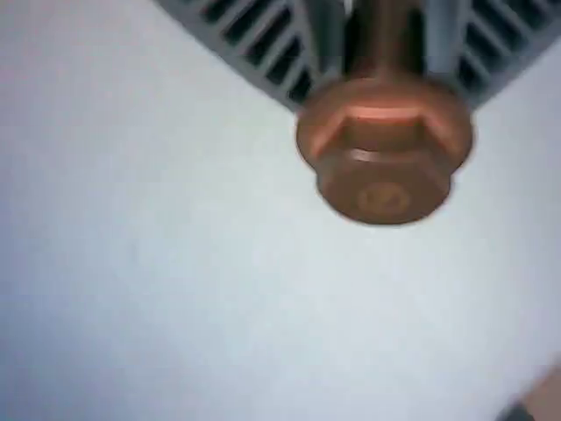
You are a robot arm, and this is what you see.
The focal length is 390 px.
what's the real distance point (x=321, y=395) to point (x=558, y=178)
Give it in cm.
approx. 21.0 centimetres

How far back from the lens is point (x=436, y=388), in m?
approx. 0.260 metres

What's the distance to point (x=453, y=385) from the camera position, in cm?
approx. 25.7 centimetres

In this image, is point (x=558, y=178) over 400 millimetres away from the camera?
nope

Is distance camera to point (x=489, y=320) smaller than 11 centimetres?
nope

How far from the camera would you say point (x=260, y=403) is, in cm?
approx. 29.5 centimetres

